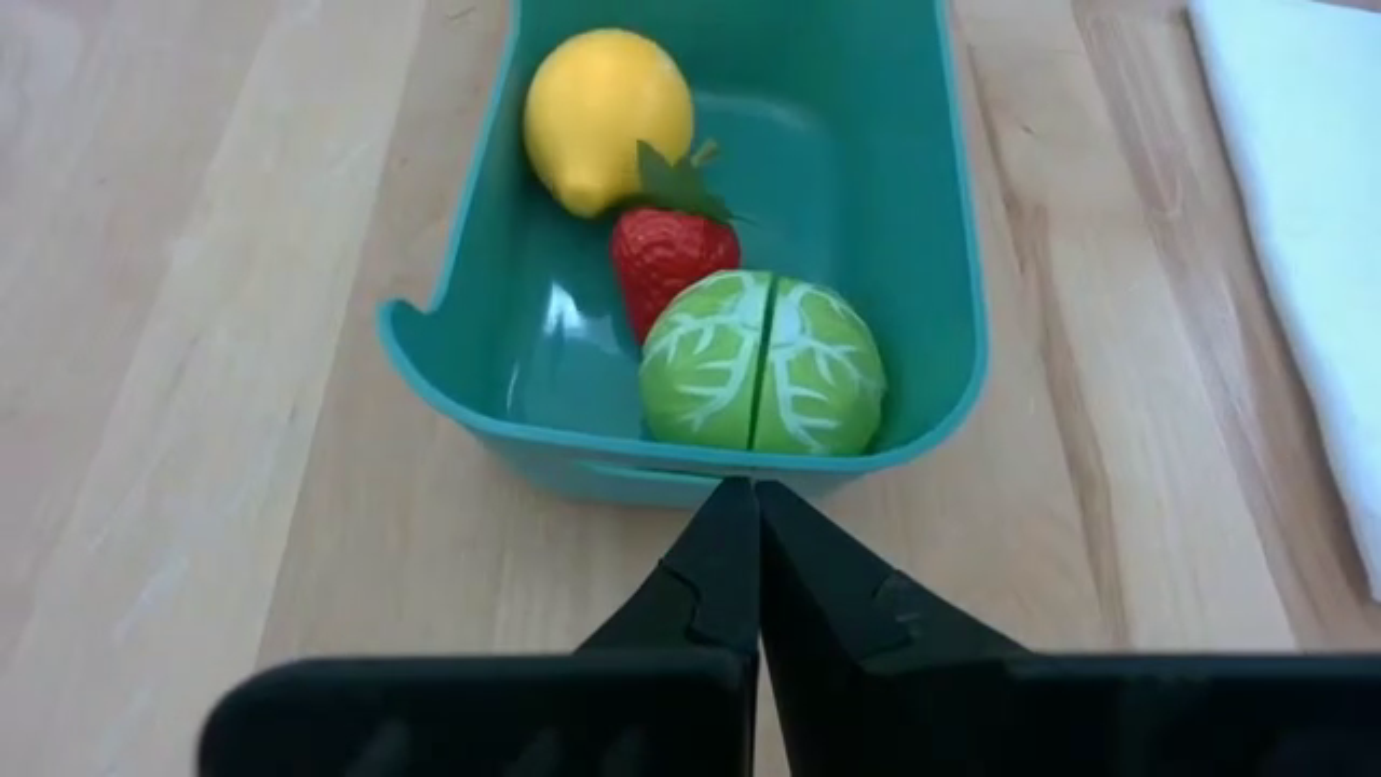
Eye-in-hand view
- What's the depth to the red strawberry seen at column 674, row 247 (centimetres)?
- 15.8 centimetres.
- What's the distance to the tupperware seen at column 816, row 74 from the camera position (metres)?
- 0.203 metres.
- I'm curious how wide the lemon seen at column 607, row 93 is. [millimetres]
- 42 millimetres.
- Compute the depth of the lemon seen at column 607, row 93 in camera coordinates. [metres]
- 0.160 metres.
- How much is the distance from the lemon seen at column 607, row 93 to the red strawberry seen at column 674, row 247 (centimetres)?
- 3.9 centimetres.
